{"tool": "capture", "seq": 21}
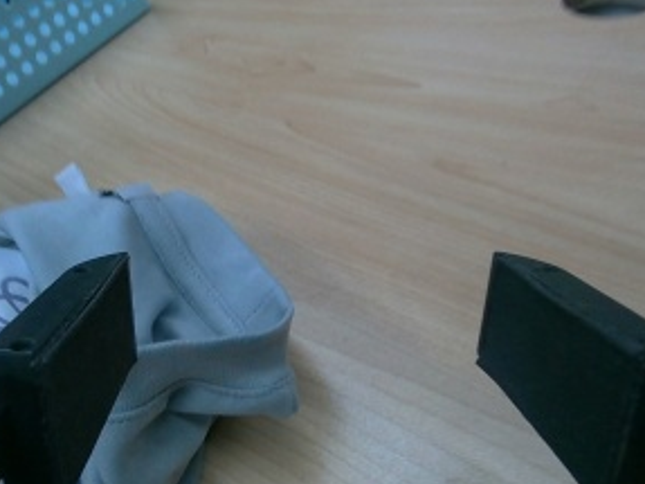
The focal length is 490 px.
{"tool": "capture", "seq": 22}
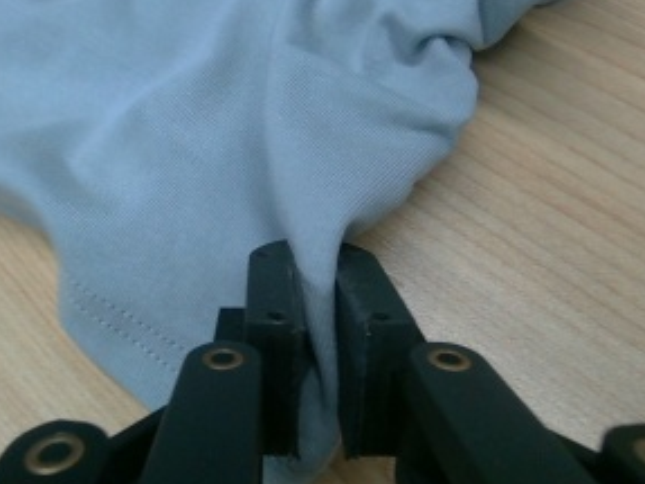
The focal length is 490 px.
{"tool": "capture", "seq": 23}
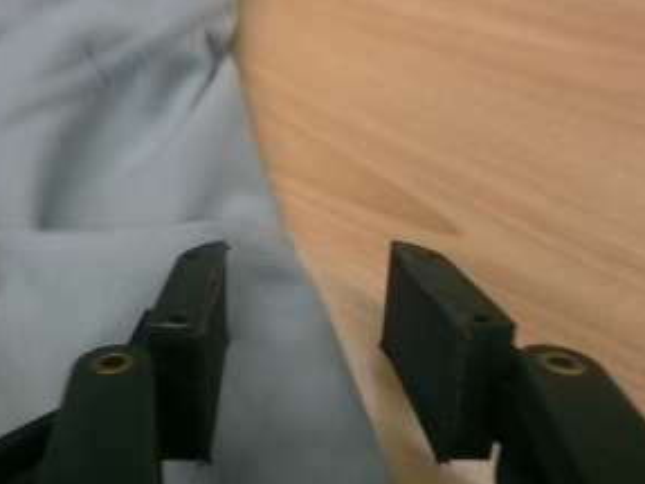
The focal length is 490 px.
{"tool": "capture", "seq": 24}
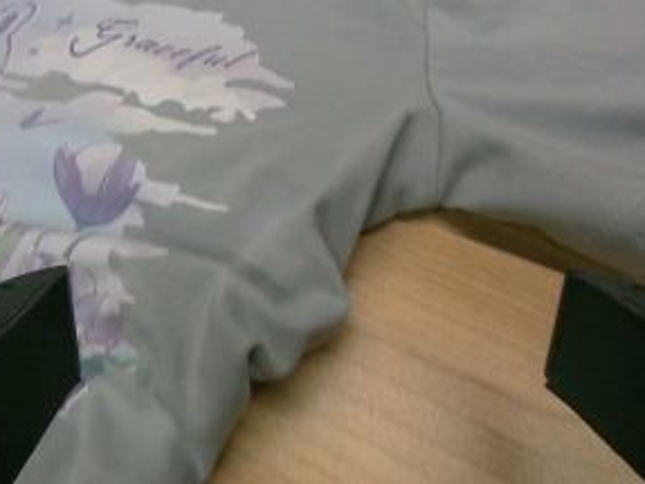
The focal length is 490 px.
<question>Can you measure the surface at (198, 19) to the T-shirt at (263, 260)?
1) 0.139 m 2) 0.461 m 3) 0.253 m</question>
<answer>1) 0.139 m</answer>
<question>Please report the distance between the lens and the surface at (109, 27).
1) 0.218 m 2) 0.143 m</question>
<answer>1) 0.218 m</answer>
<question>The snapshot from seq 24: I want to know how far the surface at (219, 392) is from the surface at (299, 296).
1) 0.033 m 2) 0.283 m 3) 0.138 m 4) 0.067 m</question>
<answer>1) 0.033 m</answer>
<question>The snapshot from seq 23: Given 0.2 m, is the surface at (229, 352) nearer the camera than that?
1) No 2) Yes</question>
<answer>2) Yes</answer>
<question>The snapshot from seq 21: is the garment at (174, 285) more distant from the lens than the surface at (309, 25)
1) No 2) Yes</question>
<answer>1) No</answer>
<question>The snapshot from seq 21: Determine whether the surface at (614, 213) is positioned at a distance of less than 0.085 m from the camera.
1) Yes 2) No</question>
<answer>2) No</answer>
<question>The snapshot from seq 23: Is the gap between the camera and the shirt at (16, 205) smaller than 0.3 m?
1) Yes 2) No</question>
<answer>1) Yes</answer>
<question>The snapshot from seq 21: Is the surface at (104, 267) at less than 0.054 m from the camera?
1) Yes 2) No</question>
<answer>2) No</answer>
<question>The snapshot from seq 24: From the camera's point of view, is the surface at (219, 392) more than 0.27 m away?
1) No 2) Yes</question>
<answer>1) No</answer>
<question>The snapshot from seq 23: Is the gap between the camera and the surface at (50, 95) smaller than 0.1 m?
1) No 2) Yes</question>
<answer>1) No</answer>
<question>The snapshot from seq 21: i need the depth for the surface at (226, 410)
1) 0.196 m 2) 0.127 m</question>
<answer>2) 0.127 m</answer>
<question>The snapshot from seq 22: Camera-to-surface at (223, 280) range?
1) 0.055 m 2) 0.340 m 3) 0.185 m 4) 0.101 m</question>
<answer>4) 0.101 m</answer>
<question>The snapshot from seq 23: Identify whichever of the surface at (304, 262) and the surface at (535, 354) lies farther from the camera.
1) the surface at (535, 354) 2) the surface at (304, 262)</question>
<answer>2) the surface at (304, 262)</answer>
